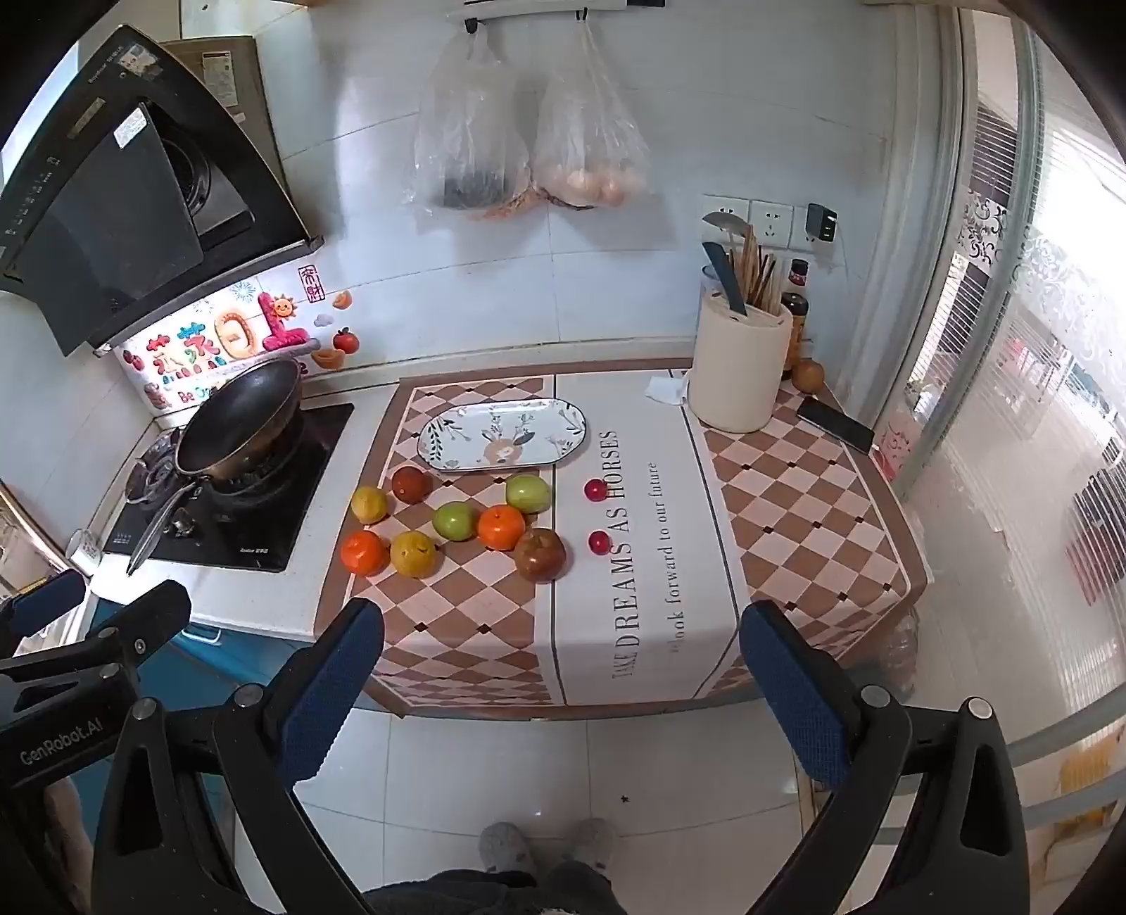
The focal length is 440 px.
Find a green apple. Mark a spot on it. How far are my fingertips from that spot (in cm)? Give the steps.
Where the fingertips would meet: pixel (564, 597), depth ≈ 12.9 cm
Green apple: pixel (454, 520), depth ≈ 57.3 cm
Ahead = object depth - fingertip depth = 57.3 - 12.9 = 44.4 cm
Right of the fingertips ≈ -14.4 cm
Down from the fingertips ≈ 2.1 cm
Total distance = sqrt(ahead^2 + right^2 + down^2) = sqrt(44.4^2 + (-14.4)^2 + 2.1^2) = 46.7 cm
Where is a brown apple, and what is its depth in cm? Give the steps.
Location: (540, 553)
Edges: (528, 530), (551, 581)
Size in pixels = sqrt((551 - 528)^2 + (581 - 530)^2) = 56 px
True size ≈ 6.8 cm
Distance from the camera = focal length * true size / size in pixels = 440 * 6.8 / 56 = 53.4 cm
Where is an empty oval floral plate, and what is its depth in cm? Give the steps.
Location: (502, 433)
Edges: (417, 442), (588, 427)
Size in pixels = sqrt((588 - 417)^2 + (442 - 427)^2) = 172 px
True size ≈ 28.7 cm
Distance from the camera = focal length * true size / size in pixels = 440 * 28.7 / 172 = 73.4 cm
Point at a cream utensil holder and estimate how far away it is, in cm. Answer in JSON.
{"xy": [738, 370], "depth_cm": 61.1}
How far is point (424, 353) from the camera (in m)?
0.848
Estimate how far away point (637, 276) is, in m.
0.730
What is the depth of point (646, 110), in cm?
49.1
